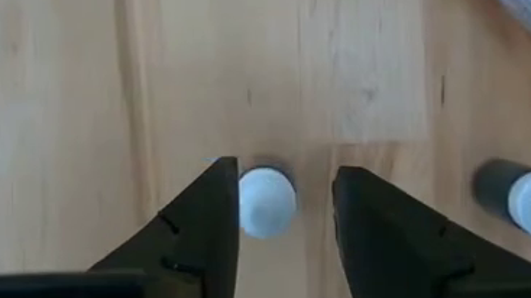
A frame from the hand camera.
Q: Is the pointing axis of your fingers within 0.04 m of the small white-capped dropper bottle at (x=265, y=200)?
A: Yes.
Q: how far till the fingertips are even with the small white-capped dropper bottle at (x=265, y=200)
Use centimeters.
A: 1.6 cm.
